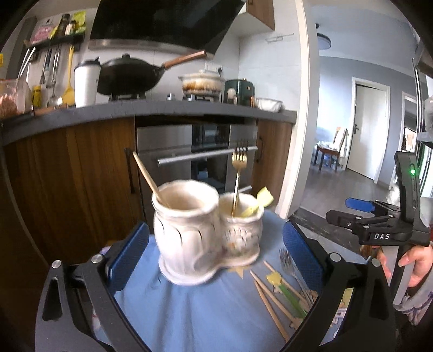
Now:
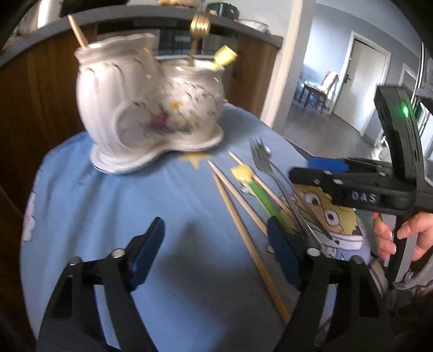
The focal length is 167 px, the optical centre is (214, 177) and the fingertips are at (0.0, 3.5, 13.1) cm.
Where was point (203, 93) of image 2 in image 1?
[251, 235]
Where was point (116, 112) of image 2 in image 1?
[196, 258]
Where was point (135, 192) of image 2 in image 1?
[202, 297]
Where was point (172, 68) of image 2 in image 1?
[230, 220]
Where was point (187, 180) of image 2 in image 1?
[237, 287]
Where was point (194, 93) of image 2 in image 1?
[245, 236]
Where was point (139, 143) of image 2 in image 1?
[204, 267]
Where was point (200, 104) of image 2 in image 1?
[249, 242]
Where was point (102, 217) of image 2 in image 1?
[180, 315]
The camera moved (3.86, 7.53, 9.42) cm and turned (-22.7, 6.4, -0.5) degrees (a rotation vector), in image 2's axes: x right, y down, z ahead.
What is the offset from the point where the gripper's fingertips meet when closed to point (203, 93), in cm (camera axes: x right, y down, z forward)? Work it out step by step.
Match in image 1: (251, 235)
Lens distortion: too large to triangulate
Depth ≈ 15.7 cm
Right of the camera ≈ -1.1 cm
Down from the camera ≈ -8.7 cm
From the fingertips = (right, down, depth) - fingertips = (-1.1, -8.7, 15.7) - (0.0, 3.5, 13.1) = (-1.1, -12.2, 2.6) cm
If I closed now, would that point be between the fingertips? no
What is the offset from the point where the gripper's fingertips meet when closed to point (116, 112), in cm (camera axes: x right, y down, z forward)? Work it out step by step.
Match in image 1: (196, 258)
Lens distortion: too large to triangulate
Depth ≈ 11.8 cm
Right of the camera ≈ -8.4 cm
Down from the camera ≈ -5.6 cm
From the fingertips = (right, down, depth) - fingertips = (-8.4, -5.6, 11.8) - (0.0, 3.5, 13.1) = (-8.4, -9.1, -1.3) cm
If I closed now, would that point be between the fingertips? no
